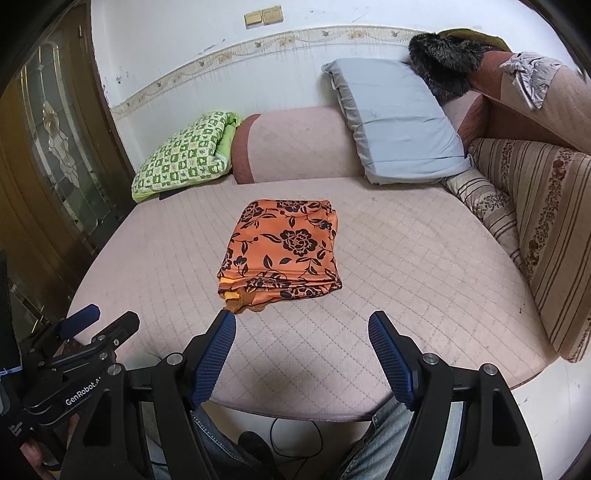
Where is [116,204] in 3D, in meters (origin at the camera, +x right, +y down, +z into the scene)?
(-1.094, -0.284, 1.014)

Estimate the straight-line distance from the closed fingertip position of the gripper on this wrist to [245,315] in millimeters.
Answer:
308

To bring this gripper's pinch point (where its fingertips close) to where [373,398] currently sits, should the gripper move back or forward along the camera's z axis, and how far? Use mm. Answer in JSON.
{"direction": "forward", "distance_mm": 149}

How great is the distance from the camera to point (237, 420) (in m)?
0.562

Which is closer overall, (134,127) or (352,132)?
(352,132)

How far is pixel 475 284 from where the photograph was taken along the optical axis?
0.360m

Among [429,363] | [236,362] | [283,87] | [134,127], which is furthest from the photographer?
[134,127]

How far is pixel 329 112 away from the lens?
724 millimetres

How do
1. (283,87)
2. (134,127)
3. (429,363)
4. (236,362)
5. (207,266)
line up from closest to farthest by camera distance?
(429,363), (236,362), (207,266), (283,87), (134,127)

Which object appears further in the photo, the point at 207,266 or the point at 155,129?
the point at 155,129

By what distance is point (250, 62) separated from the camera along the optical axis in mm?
734

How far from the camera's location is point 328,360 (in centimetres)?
32.9

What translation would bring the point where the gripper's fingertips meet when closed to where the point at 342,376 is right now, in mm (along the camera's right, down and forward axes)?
(65, 155, 180)

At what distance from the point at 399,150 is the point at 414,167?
0.067 meters

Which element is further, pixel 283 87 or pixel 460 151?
pixel 283 87

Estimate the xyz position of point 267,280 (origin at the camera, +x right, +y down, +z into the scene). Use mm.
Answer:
(-59, 53, 414)

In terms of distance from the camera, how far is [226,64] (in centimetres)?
74.1

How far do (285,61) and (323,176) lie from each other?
57.2 centimetres

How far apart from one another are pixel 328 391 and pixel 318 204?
40.0cm

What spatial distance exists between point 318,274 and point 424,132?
0.558 meters

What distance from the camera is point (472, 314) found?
0.321 m

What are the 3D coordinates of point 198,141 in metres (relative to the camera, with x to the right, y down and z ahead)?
(-0.393, -0.430, 0.752)

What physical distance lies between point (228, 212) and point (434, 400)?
2.273ft

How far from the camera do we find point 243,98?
867mm

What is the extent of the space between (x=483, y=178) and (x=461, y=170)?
83 millimetres

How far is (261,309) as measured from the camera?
411 mm

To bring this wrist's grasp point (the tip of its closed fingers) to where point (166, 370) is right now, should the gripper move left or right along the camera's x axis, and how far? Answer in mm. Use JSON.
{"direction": "left", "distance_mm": 52}
